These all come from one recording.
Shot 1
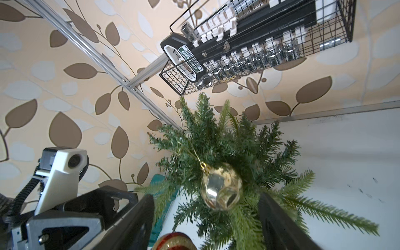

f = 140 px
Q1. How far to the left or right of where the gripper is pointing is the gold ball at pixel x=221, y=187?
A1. Right by 2.0 centimetres.

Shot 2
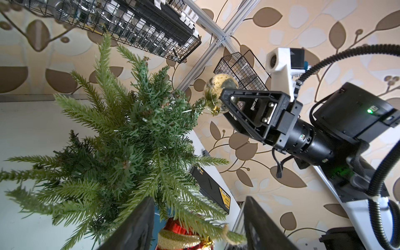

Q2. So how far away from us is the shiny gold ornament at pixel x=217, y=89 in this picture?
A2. Approximately 21.0 centimetres.

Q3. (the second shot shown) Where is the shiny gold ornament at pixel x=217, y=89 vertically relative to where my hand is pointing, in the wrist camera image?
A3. Up by 3.7 centimetres.

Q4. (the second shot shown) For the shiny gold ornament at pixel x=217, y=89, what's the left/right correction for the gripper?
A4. Right by 2.7 centimetres.

